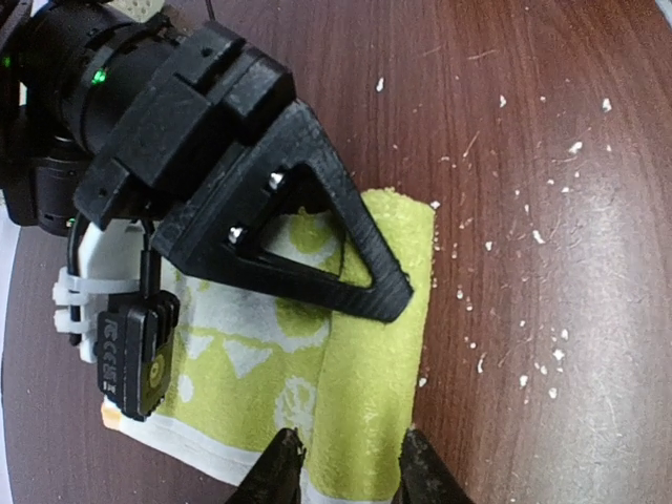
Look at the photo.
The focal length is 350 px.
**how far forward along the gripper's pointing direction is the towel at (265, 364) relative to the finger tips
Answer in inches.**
Roughly 2.1 in

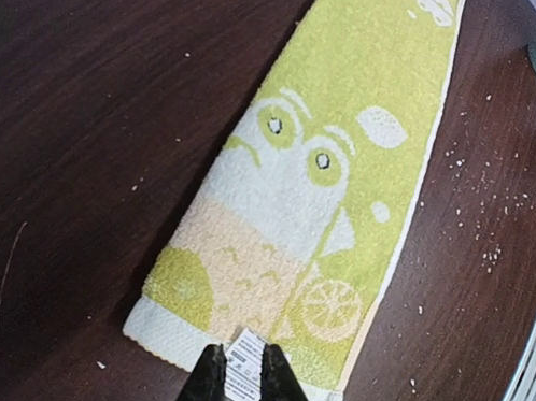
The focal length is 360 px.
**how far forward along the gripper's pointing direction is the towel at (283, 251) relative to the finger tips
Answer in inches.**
Roughly 3.5 in

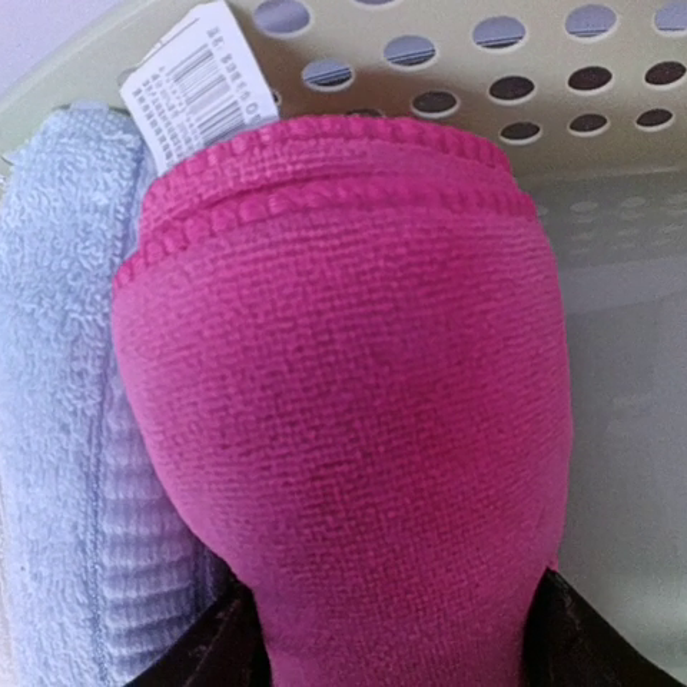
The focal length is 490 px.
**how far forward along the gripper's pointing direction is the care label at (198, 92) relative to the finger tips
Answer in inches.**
Roughly 0.5 in

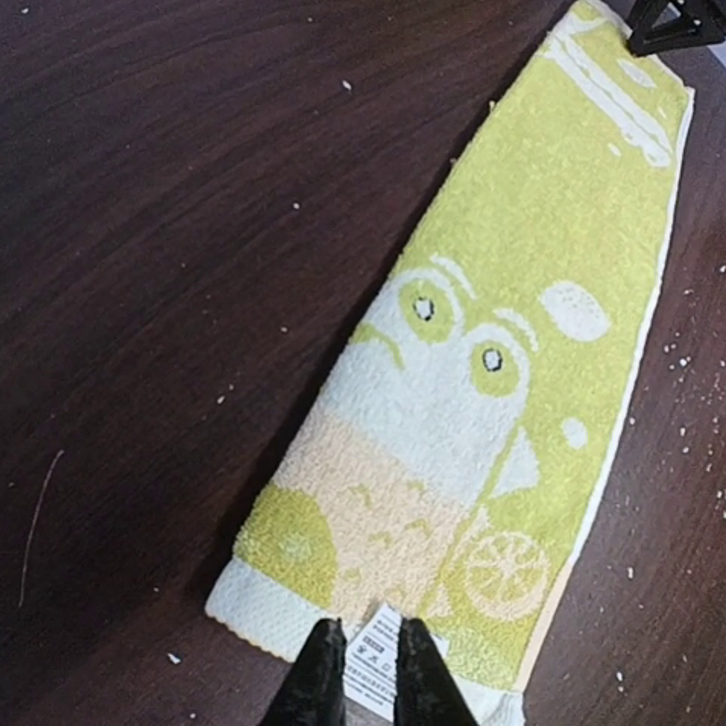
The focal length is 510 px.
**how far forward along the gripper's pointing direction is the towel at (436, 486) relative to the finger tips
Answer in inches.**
Roughly 3.4 in

